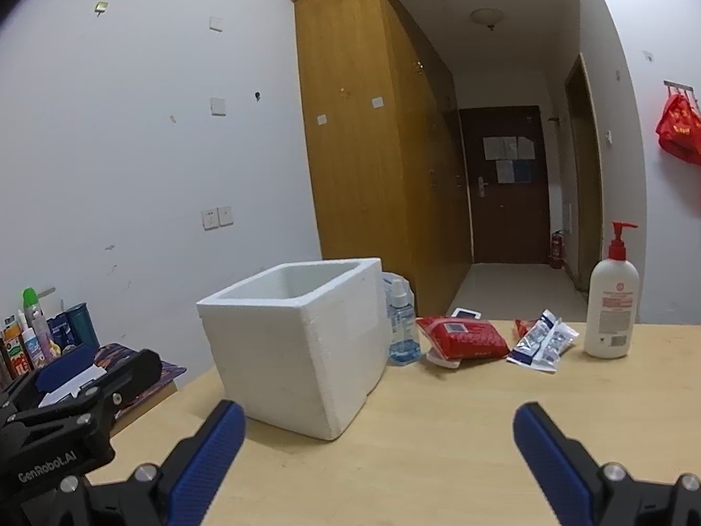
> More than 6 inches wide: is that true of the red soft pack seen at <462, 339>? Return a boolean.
False
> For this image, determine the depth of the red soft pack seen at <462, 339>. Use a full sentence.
Measured from the camera, the red soft pack seen at <462, 339> is 42.2 centimetres away.
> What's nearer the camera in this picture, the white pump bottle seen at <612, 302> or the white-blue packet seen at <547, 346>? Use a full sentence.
Between the white-blue packet seen at <547, 346> and the white pump bottle seen at <612, 302>, the nearer to the camera turns out to be the white pump bottle.
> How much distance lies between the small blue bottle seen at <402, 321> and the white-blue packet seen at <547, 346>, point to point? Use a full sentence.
Measured in 3D, the distance from the small blue bottle seen at <402, 321> to the white-blue packet seen at <547, 346> is 22.0 centimetres.
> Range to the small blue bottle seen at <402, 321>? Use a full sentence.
Relative to the camera, the small blue bottle seen at <402, 321> sits at a depth of 46.0 centimetres.
